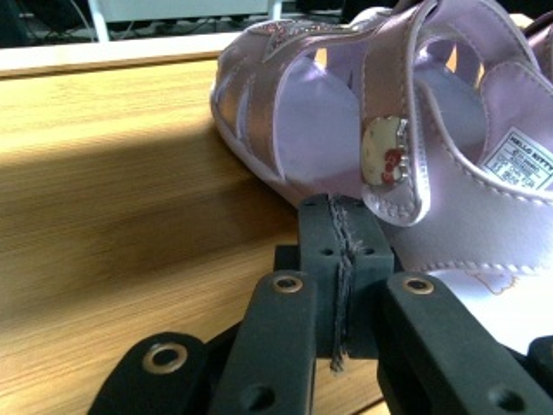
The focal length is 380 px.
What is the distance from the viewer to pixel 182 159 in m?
0.154

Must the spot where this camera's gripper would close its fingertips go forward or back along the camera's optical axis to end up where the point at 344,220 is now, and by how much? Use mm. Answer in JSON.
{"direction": "back", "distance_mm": 24}

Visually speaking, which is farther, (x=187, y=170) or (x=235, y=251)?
(x=187, y=170)

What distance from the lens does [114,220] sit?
0.131 m

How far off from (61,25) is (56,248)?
202.0 cm

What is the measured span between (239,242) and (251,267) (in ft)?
0.035

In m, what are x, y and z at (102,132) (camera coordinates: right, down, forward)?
(-0.072, -0.031, 0.161)

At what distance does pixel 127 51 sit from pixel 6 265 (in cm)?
13.1

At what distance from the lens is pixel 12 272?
11.5cm

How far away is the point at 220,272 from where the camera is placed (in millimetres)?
121

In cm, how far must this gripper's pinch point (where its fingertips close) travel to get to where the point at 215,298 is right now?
4.0

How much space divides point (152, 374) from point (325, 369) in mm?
55

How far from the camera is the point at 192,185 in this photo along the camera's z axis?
14.5cm

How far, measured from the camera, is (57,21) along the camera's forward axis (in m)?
1.725

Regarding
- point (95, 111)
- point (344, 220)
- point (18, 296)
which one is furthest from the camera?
point (95, 111)

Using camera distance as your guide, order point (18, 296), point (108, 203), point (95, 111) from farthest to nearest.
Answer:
point (95, 111), point (108, 203), point (18, 296)

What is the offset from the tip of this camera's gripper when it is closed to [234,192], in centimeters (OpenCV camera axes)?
(-3.2, -1.3, 3.2)

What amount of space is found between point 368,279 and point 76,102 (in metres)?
0.158

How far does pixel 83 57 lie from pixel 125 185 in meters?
0.091

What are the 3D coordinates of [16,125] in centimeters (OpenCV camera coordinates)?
(-10.6, -3.4, 15.9)

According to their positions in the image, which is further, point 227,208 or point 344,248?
point 227,208

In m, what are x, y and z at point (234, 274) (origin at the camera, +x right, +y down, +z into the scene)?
(-0.013, 0.021, 0.121)

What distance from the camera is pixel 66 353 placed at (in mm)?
101

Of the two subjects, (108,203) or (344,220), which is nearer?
(344,220)

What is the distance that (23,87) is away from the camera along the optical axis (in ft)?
0.579

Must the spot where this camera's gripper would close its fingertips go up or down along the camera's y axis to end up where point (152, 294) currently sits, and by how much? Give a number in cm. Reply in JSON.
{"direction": "down", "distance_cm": 1.8}

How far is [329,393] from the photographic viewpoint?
95mm
